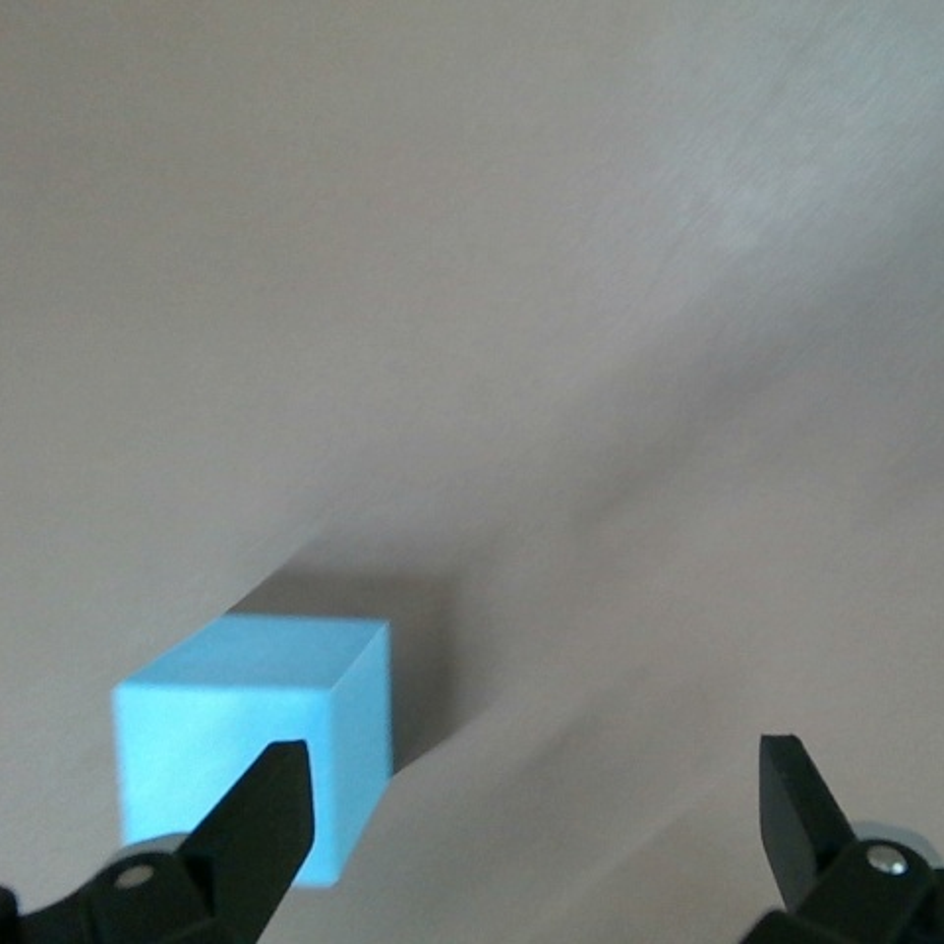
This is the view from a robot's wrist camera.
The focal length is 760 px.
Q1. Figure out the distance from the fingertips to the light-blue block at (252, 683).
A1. It measures 9.8 centimetres.

